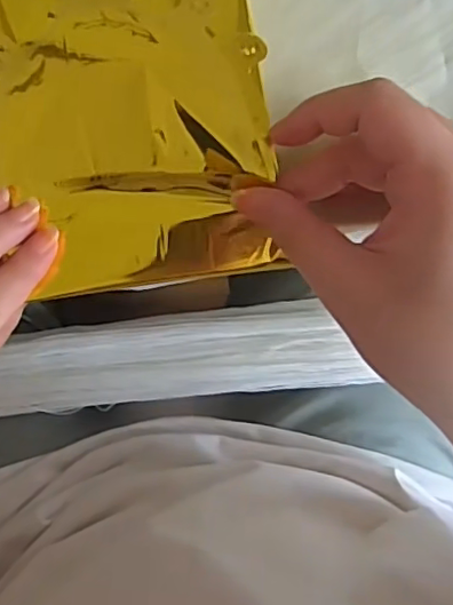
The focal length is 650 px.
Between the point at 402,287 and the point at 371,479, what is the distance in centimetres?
25.6

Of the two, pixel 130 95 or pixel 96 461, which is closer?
pixel 130 95

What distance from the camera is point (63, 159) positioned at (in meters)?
0.264

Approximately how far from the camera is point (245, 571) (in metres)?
0.366

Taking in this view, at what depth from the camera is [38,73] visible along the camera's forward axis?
0.846 ft

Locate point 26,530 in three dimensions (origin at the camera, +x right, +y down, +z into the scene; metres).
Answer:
(-0.137, 0.153, 0.448)

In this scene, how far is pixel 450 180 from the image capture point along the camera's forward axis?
21.2 cm

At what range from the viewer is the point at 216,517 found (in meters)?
0.406

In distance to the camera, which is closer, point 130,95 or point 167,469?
point 130,95

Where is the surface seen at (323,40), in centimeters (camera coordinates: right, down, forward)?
(4.2, -11.6, 28.0)

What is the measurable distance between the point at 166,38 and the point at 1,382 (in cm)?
31.3

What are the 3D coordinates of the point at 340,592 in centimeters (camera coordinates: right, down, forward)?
(5.3, 14.0, 35.0)

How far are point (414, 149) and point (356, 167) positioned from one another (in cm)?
3.8

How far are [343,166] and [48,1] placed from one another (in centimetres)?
14.5

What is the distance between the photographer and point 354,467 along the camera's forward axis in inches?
18.10

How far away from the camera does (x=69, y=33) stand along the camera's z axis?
0.841 ft

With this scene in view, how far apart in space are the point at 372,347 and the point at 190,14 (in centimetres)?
14.9

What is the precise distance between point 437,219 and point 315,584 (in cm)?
22.0

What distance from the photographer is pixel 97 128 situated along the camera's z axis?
10.23 inches

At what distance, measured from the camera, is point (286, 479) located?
439mm
